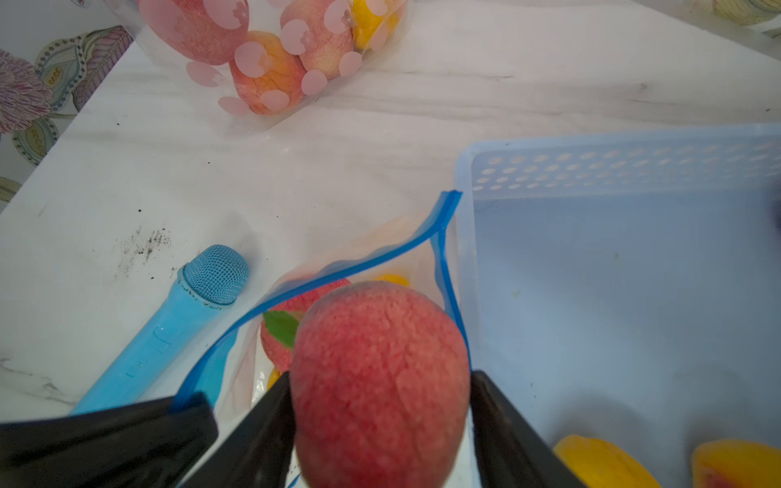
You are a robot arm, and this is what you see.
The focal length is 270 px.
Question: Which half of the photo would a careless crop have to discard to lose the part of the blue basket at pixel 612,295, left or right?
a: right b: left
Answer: a

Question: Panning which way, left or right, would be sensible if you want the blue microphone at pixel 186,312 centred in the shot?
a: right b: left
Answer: b

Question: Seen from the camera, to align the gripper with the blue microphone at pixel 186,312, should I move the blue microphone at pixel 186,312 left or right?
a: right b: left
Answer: a

